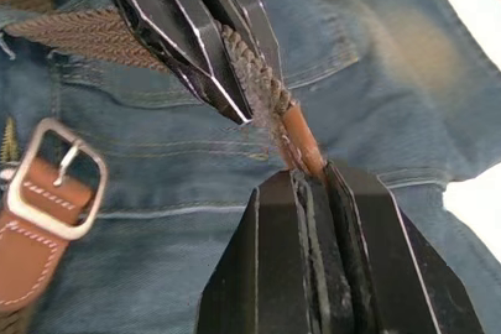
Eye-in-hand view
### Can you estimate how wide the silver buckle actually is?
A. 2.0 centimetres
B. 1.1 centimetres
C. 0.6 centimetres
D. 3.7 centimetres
D. 3.7 centimetres

